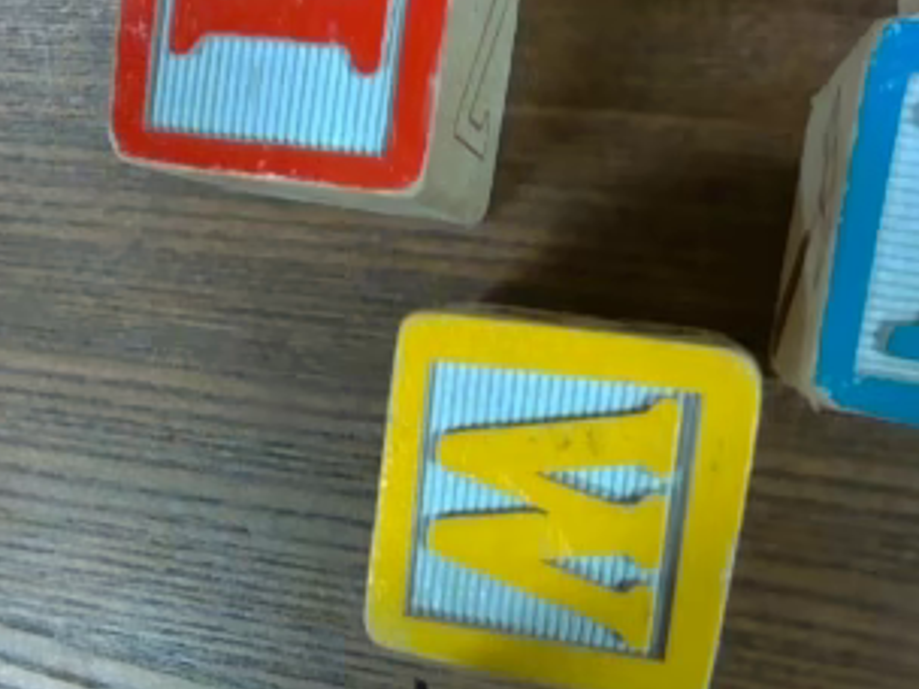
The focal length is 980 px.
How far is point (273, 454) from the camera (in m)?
0.12
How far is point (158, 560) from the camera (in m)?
0.12
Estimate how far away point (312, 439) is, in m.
0.12
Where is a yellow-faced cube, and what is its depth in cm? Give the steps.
Pixel: (572, 427)
Endpoints: (384, 473), (740, 529)
Size in pixels = √((740 − 384)² + (529 − 473)²) = 360 px
Physical size ≈ 2.9 cm
Distance from the camera = focal length × physical size / size in pixels = 980 × 2.9 / 360 = 7.9 cm
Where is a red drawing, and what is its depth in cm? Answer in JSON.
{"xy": [331, 13], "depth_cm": 8.1}
